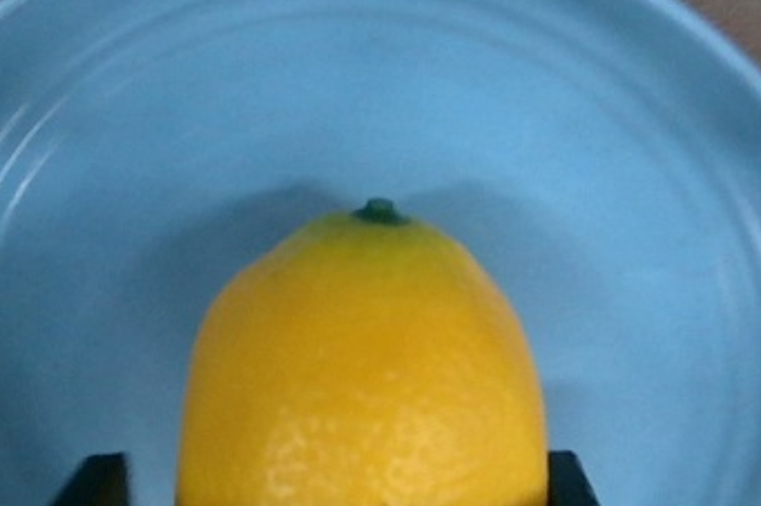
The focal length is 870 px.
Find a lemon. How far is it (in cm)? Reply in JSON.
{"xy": [362, 455], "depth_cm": 12.1}
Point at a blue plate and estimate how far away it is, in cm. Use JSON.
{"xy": [670, 232], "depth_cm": 16.1}
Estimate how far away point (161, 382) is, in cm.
18.1
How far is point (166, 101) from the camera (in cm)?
16.3
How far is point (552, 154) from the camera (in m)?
0.161
